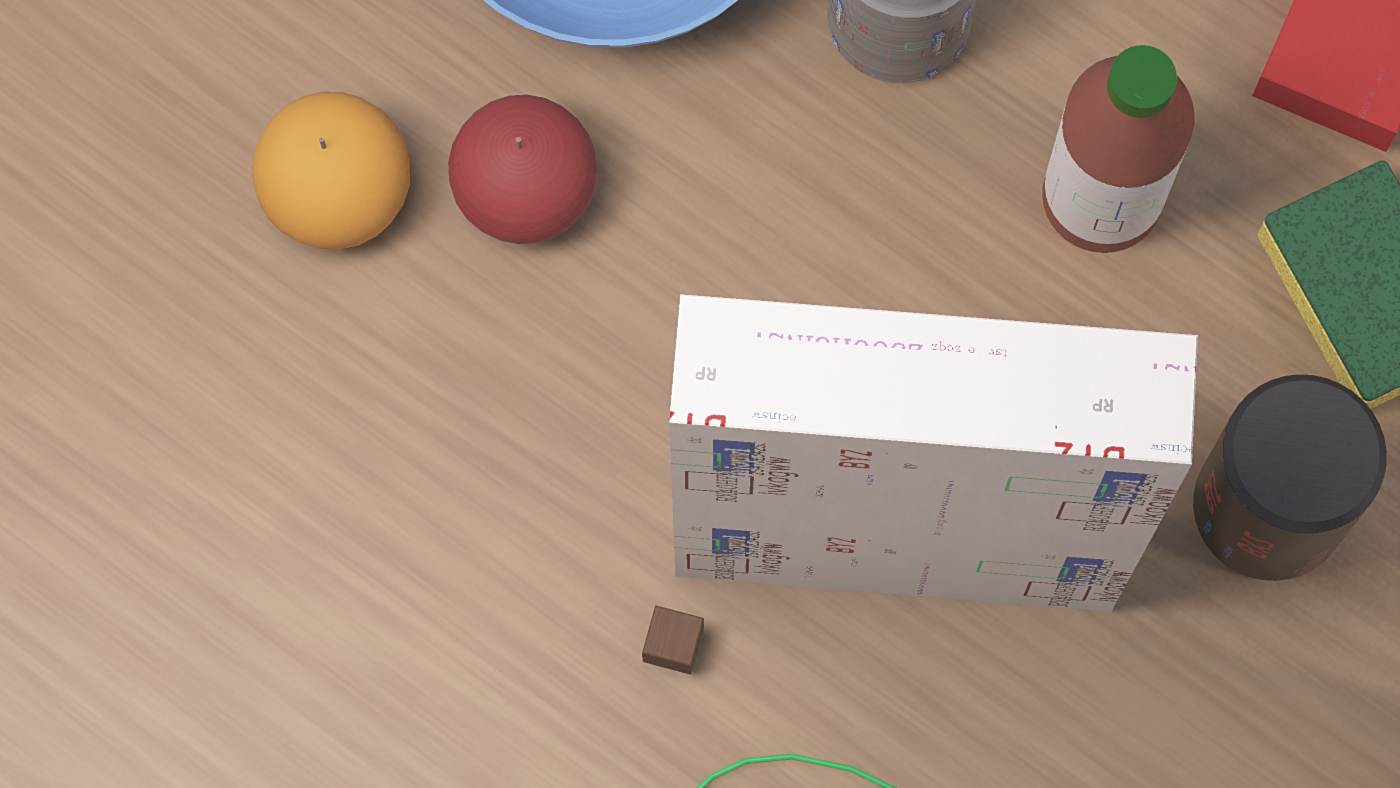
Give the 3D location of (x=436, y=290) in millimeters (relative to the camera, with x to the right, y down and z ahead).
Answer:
(-129, -51, 1727)

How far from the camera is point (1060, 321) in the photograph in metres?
1.722

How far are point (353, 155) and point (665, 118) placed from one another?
168 millimetres

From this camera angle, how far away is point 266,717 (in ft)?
5.483

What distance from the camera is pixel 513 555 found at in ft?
5.550

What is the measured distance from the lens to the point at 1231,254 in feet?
5.679

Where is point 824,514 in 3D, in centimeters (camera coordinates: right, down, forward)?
(5.4, 5.3, 153.9)

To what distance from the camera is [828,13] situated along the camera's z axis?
1745 mm

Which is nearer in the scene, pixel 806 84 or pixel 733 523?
pixel 733 523

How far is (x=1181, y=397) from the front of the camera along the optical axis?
55.53 inches

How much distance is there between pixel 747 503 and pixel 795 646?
0.548 ft

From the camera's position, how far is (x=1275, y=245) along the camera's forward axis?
1710 millimetres

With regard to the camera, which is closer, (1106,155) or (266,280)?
(1106,155)

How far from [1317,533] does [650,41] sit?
39.4cm

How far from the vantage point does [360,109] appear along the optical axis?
168.7 cm

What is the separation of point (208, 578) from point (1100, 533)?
439 millimetres

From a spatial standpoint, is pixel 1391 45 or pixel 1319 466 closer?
pixel 1319 466
